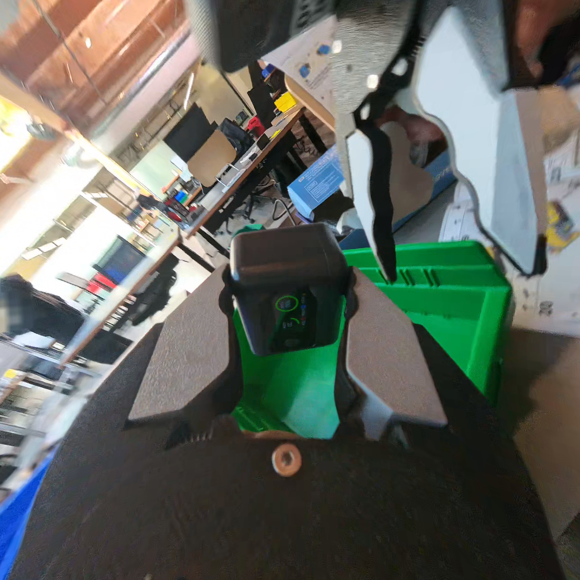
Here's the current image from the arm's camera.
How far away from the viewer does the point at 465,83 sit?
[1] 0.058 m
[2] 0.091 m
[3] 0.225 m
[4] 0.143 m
[2]
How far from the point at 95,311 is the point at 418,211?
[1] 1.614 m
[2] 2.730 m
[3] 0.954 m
[2]
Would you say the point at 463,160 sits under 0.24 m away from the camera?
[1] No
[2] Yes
[2]
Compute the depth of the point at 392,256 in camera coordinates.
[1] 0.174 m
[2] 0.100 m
[1]
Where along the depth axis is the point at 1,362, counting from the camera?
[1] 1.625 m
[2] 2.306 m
[2]
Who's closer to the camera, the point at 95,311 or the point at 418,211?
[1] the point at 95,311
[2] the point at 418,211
[2]
